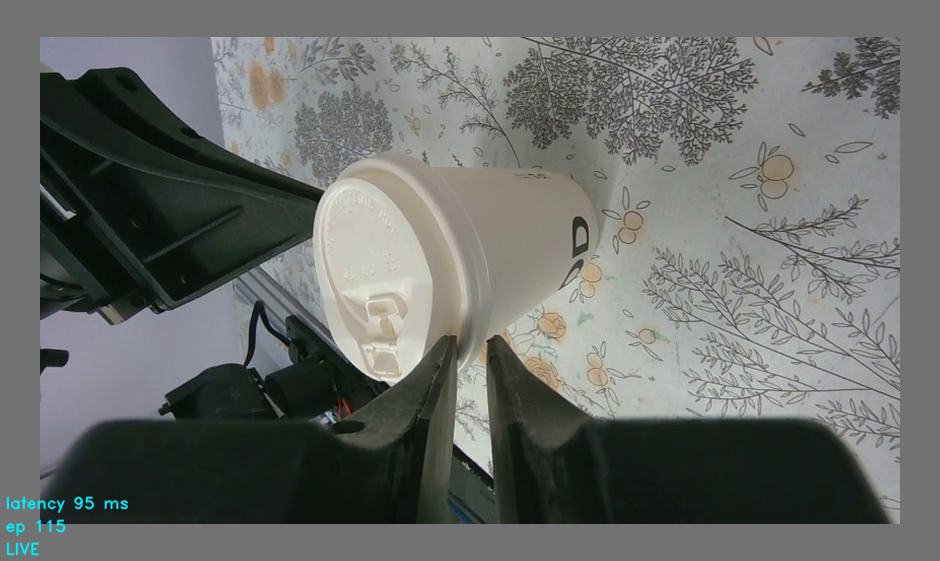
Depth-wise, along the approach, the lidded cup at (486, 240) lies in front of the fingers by 1 inch.
